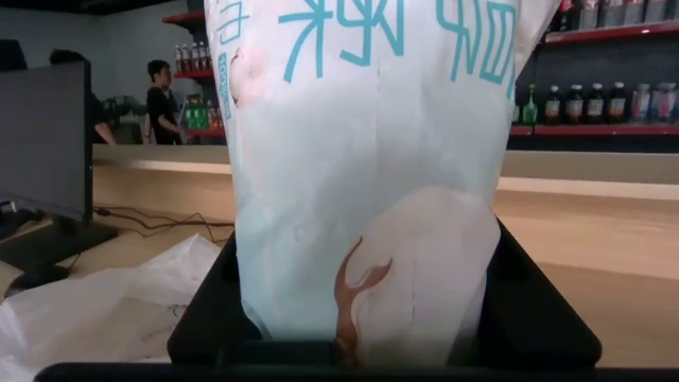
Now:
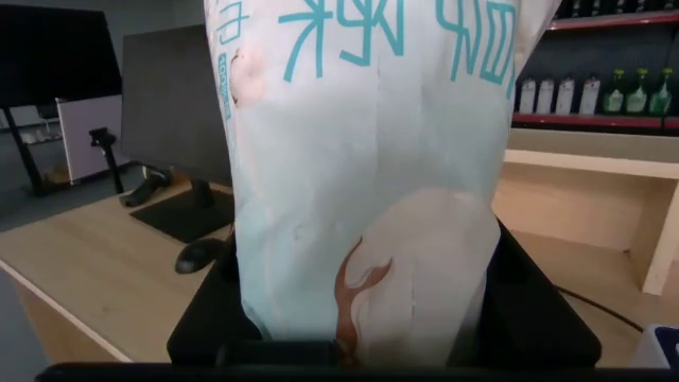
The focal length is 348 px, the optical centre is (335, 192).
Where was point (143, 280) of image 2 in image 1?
out of view
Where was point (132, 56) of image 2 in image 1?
out of view
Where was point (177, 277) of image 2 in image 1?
out of view
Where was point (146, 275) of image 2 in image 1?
out of view
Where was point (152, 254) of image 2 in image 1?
out of view
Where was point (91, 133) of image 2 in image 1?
out of view
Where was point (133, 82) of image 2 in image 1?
out of view
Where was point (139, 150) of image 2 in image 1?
out of view
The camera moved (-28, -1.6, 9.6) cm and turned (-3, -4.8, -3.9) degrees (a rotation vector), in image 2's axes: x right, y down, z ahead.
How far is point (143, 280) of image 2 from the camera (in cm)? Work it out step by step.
In image 1: out of view, so can't triangulate
Estimated depth ≈ 46.6 cm
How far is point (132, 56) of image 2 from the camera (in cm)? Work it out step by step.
In image 1: out of view, so can't triangulate
Estimated depth ≈ 75.7 cm
